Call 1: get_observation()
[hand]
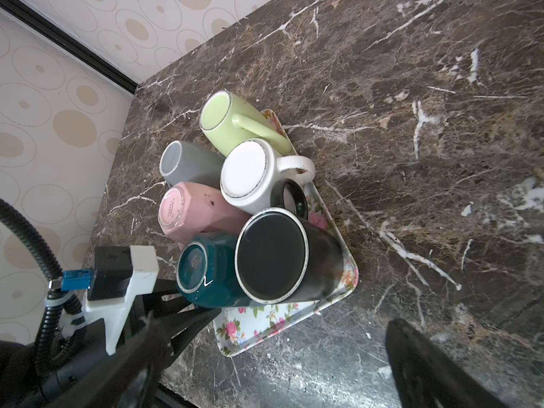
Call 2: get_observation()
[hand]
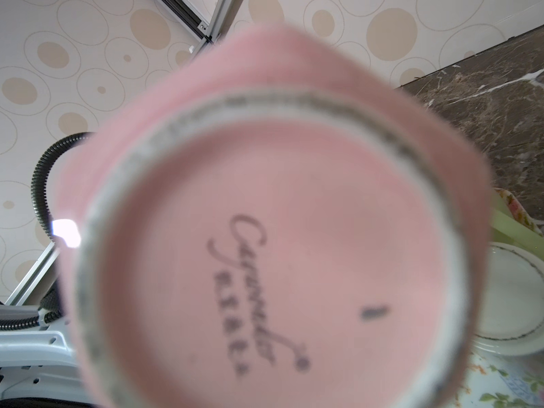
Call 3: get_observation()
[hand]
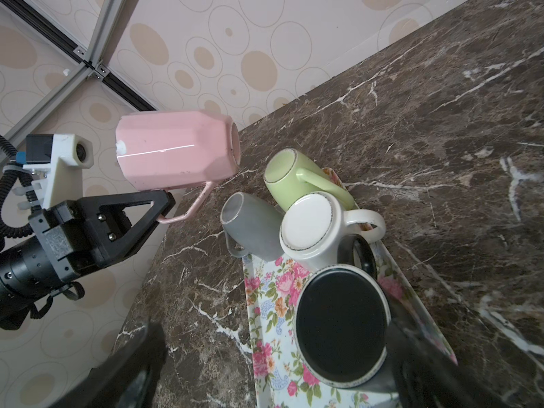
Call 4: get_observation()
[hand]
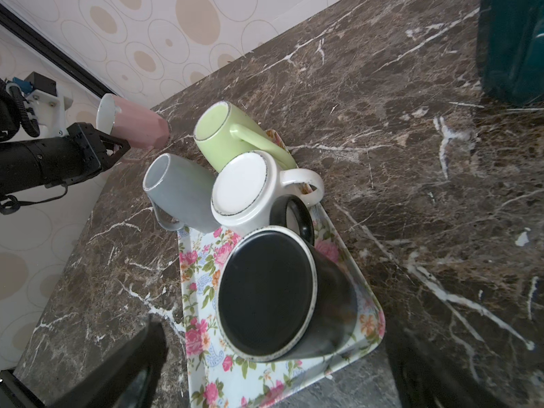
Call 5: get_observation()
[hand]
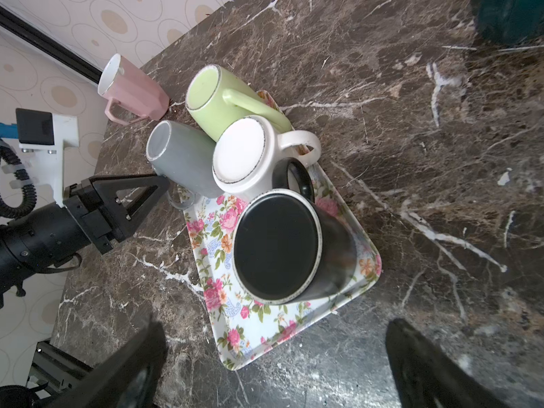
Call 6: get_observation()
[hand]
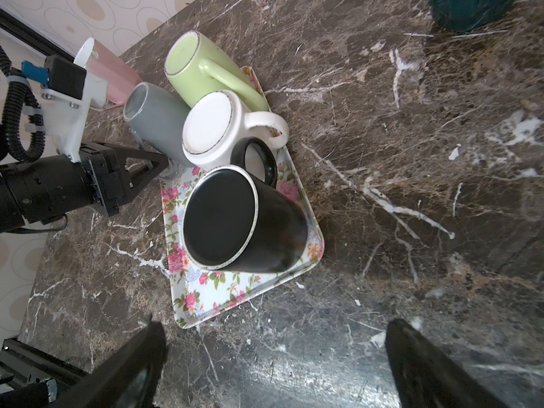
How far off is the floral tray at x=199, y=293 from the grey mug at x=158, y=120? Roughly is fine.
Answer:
214 millimeters.
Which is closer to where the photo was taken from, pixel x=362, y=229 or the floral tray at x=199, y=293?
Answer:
Pixel x=362, y=229.
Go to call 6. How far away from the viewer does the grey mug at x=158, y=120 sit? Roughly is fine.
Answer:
294 millimeters.
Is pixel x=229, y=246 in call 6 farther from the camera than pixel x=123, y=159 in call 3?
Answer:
Nope.
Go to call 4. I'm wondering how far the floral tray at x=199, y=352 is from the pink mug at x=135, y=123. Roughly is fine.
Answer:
396 millimeters.
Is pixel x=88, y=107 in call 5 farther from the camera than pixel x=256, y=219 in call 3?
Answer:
Yep.
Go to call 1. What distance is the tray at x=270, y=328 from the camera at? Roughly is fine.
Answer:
289 millimeters.
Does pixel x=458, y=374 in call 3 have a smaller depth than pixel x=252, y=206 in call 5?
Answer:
Yep.
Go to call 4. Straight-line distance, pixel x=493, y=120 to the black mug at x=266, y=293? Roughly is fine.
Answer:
251 millimeters.
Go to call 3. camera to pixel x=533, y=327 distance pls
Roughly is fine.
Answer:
168 millimeters.
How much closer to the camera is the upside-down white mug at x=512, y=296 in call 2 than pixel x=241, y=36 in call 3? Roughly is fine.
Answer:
406 millimeters.
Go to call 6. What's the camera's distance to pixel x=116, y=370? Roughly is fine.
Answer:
68 millimeters.
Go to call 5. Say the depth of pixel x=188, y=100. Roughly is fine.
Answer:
269 millimeters.
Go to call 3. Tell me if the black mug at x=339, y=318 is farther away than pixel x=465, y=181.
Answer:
Nope.
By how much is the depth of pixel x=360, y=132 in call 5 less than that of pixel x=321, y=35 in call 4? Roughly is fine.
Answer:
156 millimeters.
